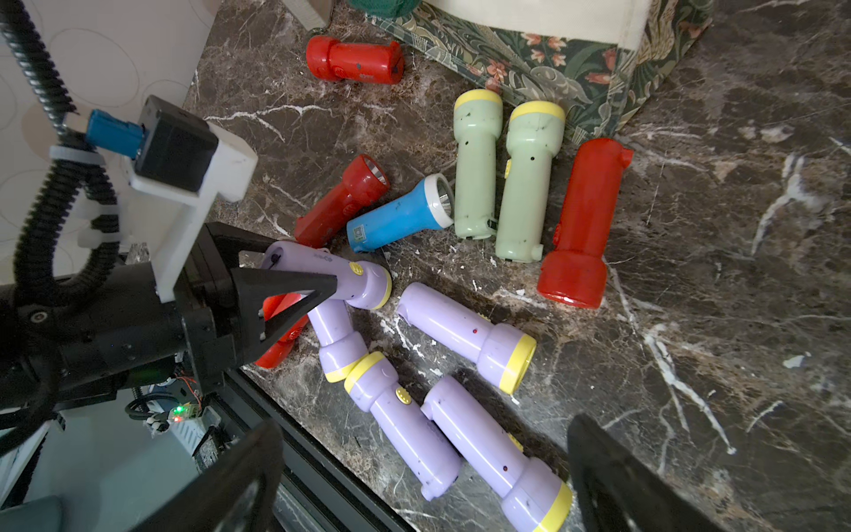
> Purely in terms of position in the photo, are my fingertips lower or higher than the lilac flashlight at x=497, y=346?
Lower
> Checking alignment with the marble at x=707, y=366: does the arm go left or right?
right
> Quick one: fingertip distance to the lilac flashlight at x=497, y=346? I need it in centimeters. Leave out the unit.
14.3
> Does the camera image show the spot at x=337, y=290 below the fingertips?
No
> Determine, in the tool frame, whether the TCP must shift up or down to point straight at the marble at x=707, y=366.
down
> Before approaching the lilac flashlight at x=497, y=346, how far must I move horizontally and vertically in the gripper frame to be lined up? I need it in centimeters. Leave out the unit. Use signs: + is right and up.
(5.5, -6.6)
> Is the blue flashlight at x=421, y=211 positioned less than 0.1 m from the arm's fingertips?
No
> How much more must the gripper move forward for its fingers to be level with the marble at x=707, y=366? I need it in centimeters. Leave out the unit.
9.7
